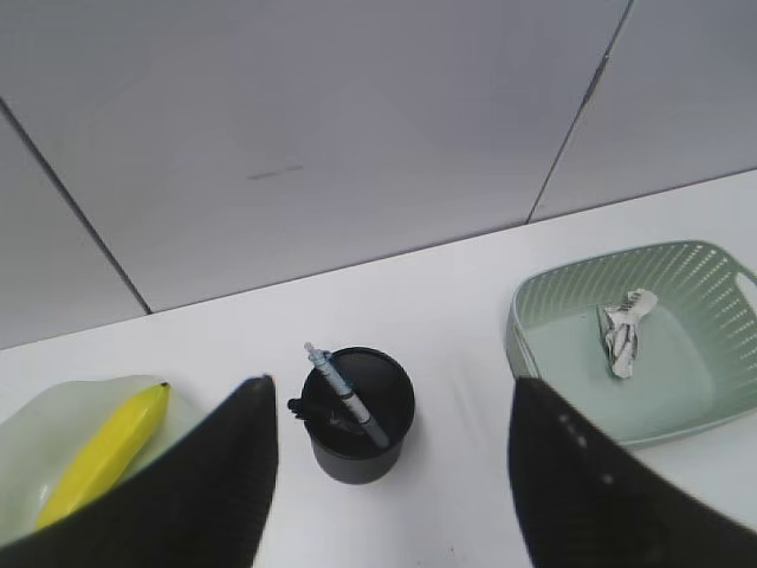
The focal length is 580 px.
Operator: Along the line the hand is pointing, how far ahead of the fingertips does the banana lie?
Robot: Looks like 25.9 cm.
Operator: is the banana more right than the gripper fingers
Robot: No.
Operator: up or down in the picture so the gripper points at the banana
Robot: Nudge it down.
